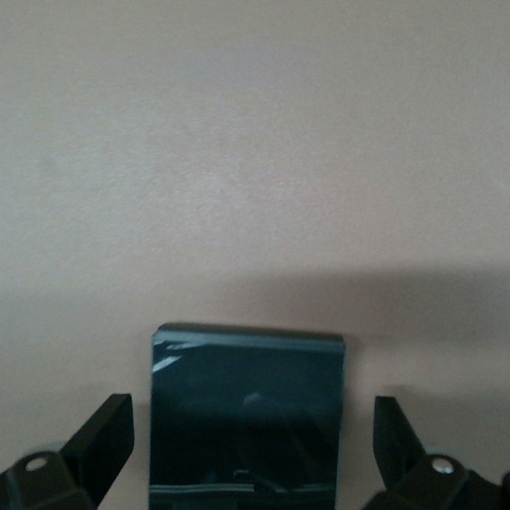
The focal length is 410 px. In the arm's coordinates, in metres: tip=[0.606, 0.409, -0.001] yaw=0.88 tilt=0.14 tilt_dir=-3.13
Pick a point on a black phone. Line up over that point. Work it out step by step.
Black phone: pixel (247, 415)
Spot straight below the gripper: (257, 406)
Error right in the picture ≈ -0.001 m
Error up in the picture ≈ 0.002 m
Picture right, in the arm's axes = (cos(yaw), sin(yaw)) = (cos(0.88), sin(0.88)) = (0.637, 0.771)
Picture up, in the arm's axes = (-sin(yaw), cos(yaw)) = (-0.771, 0.637)
Move = error right · picture right + error up · picture up = -0.001 · (0.637, 0.771) + 0.002 · (-0.771, 0.637) = (-0.002, 0.001) m
Goal = tip + move = (0.606, 0.409) + (-0.002, 0.001) = (0.604, 0.410) m
Length of the move = √((-0.002)² + 0.001²) = 0.002 m
Lined up before the move (within 0.02 m)? 0.002 < 0.02, so yes
